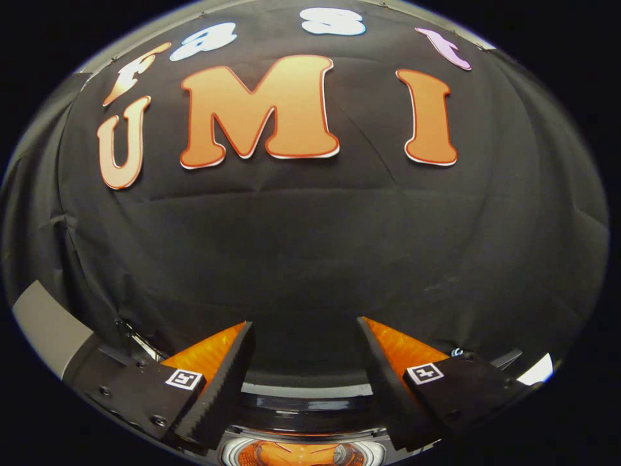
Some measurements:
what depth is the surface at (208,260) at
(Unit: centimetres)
49.0 centimetres
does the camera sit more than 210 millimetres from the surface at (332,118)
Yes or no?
Yes
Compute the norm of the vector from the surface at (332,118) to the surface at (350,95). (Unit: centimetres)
8.7 centimetres
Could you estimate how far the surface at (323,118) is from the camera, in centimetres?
38.2 centimetres
